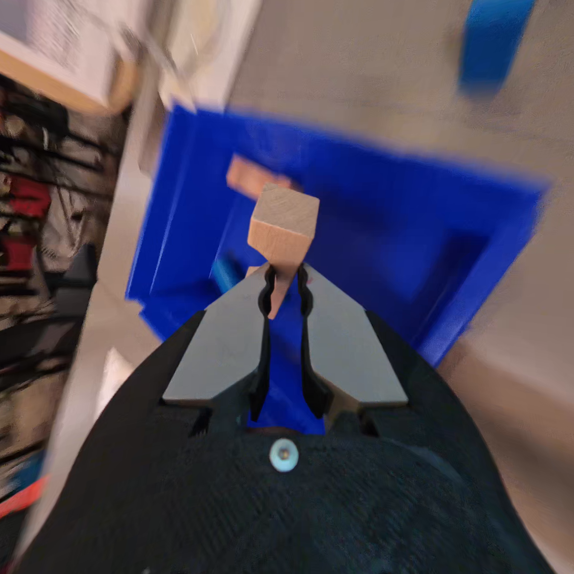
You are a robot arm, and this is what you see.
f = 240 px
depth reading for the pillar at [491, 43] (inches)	5.8
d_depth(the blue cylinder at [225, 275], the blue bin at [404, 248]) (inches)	3.2
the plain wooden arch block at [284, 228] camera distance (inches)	4.2
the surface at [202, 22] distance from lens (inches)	12.9
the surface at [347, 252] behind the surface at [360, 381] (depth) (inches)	6.8
